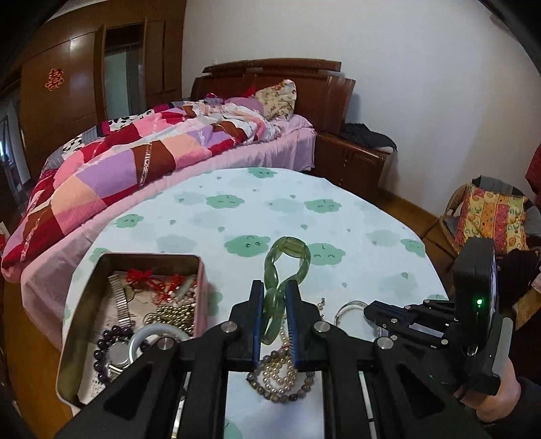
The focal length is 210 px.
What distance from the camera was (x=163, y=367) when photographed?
4.9 centimetres

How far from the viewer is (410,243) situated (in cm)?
31.0

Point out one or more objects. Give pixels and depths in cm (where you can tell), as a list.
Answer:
- patchwork quilt [135,158]: 66.2 cm
- green jade bracelet [287,261]
- tin [201,287]: 20.0 cm
- bright cushion [490,220]

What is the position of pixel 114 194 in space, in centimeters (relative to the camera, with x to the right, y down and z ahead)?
(-58.6, -14.4, 59.5)

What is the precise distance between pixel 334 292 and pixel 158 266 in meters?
0.221

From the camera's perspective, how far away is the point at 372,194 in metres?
1.314

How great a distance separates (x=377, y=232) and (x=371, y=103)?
1.509 metres

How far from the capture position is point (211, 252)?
0.948 feet

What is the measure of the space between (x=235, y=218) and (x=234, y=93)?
6.587ft

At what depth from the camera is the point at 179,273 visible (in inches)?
9.29

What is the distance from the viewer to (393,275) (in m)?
0.263

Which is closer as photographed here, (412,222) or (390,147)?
(390,147)

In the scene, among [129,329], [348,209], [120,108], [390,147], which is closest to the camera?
[129,329]

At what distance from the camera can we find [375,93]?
3.938 feet

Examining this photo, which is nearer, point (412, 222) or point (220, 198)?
point (220, 198)

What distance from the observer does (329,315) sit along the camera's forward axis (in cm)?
22.4

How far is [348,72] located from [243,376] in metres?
1.893

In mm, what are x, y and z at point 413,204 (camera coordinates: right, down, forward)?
(1190, -239, 1466)
